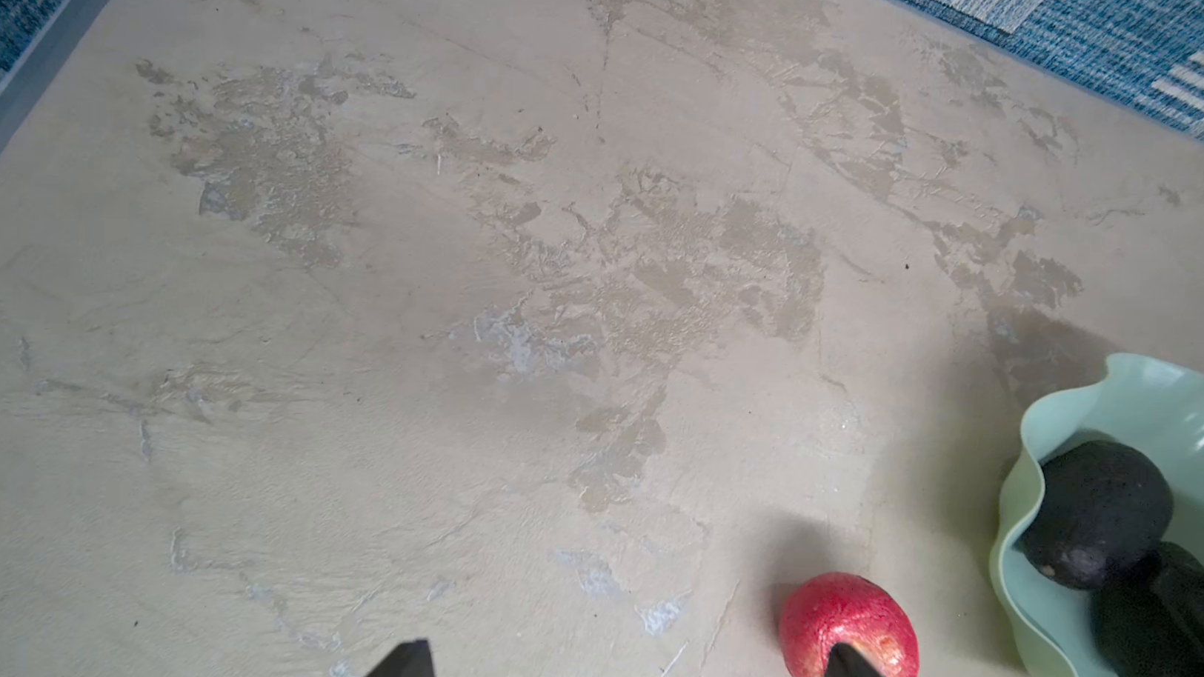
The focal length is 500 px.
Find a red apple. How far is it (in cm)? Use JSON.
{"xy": [836, 609], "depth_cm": 22.0}
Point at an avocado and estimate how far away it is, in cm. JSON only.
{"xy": [1108, 504], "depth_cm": 26.2}
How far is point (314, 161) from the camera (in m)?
0.269
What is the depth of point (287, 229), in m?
0.257
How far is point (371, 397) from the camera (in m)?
0.246
